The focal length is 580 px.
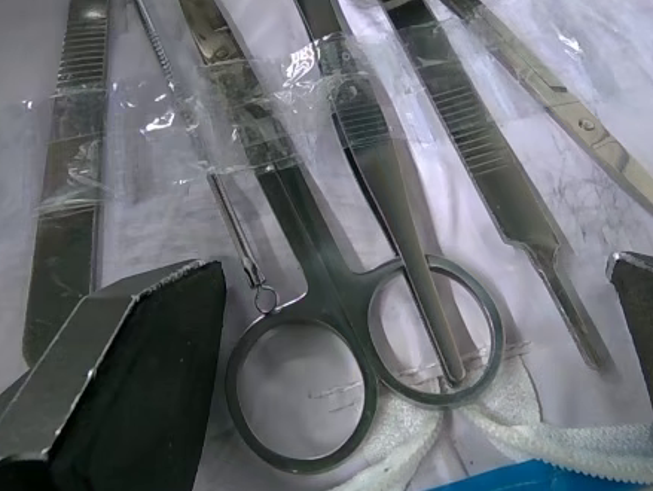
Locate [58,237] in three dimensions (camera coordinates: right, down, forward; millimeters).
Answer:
(-49, -2, 109)

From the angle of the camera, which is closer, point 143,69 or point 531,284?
point 531,284

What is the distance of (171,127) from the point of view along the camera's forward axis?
0.395 ft

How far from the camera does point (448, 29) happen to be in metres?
0.135

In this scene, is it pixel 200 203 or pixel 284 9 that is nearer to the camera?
pixel 200 203

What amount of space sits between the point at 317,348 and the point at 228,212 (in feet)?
0.103

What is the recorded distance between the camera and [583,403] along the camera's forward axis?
0.093 meters

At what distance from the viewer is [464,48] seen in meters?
0.131

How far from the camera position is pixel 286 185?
11.4cm

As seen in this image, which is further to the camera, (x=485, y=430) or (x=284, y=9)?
(x=284, y=9)

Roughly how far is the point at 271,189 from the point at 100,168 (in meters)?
0.034

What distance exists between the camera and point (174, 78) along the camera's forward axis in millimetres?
127

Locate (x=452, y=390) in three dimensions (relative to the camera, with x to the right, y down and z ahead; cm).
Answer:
(2.1, 2.4, 9.5)

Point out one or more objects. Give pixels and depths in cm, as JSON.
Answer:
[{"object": "forceps", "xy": [323, 335], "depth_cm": 10.2}, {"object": "instruments", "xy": [374, 182], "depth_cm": 11.3}]

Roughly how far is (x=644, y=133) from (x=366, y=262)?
65mm

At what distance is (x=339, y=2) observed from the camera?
0.463 ft

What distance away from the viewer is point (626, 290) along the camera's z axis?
0.095m

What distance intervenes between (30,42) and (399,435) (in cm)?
11.8
